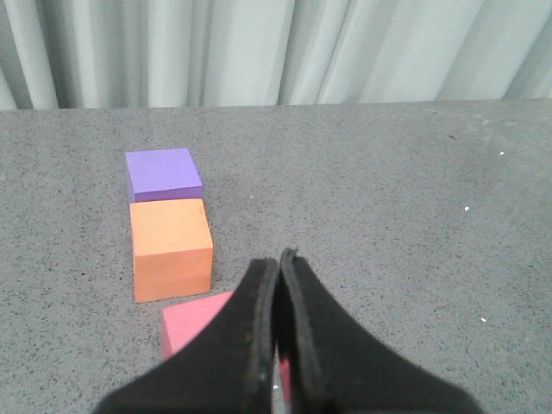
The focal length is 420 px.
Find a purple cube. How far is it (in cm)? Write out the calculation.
Position in the image: (159, 174)
Edges: (127, 177), (197, 172)
Span in the image = √((197 − 127)² + (177 − 172)²) = 70 px
Physical span ≈ 6.2 cm
Distance from the camera = focal length × physical span / span in the image = 420 × 6.2 / 70 = 37.2 cm
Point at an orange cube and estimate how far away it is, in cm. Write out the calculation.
Position in the image: (171, 235)
Edges: (169, 200), (175, 296)
Span in the image = √((175 − 169)² + (296 − 200)²) = 96 px
Physical span ≈ 8.1 cm
Distance from the camera = focal length × physical span / span in the image = 420 × 8.1 / 96 = 35.4 cm
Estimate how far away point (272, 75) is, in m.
0.62
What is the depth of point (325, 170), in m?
0.55
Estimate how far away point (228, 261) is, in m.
0.40
